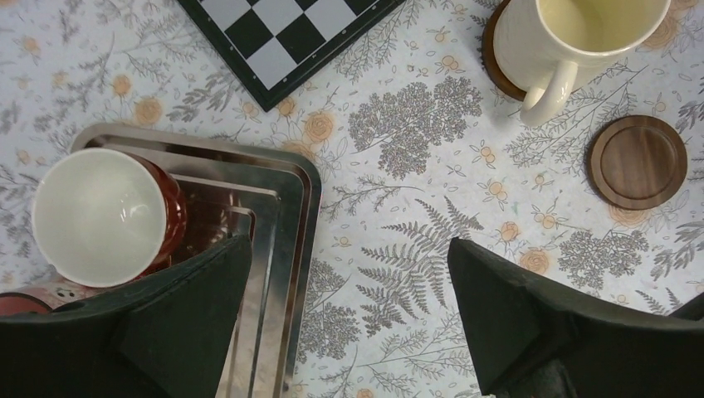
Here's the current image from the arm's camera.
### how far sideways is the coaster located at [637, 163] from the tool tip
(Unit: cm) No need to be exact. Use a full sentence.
Compared with the fingertips, the coaster located at [637, 163] sits off to the side by 27 cm to the right.

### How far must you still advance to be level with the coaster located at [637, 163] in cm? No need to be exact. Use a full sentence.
The approach-axis offset between the TCP and the coaster located at [637, 163] is 16 cm.

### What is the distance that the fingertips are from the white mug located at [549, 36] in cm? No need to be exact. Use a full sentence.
Right now, the white mug located at [549, 36] is 22 cm from the gripper tips.

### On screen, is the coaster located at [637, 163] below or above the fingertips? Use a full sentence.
The coaster located at [637, 163] appears above the fingertips in the picture.

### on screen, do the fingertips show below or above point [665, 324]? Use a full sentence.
The fingertips appear above point [665, 324] in the camera image.

